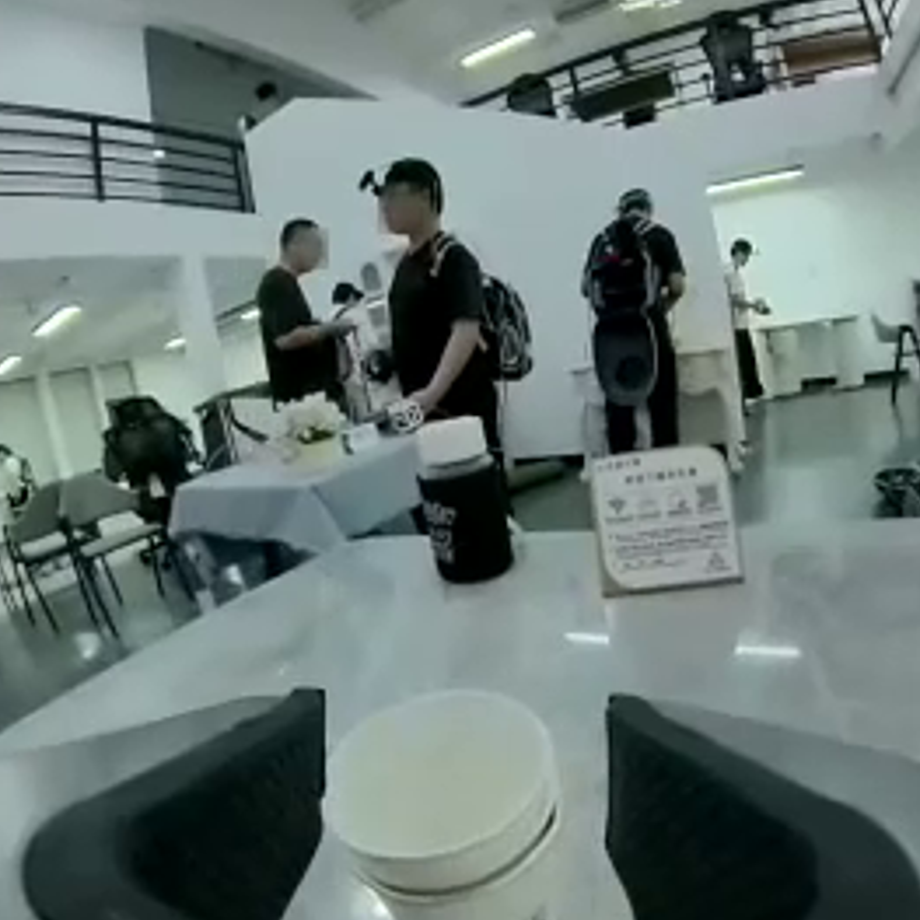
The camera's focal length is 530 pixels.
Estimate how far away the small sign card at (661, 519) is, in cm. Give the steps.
Real size: about 12.0 cm
Endpoints: (595, 528), (734, 511)
Size in the image = sqrt((734 - 595)^2 + (528 - 511)^2) = 140 px
Depth = focal length * real size / size in the image = 530 * 12.0 / 140 = 45.4 cm
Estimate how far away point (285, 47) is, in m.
4.682
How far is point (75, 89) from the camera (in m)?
3.364
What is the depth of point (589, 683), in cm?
32.9
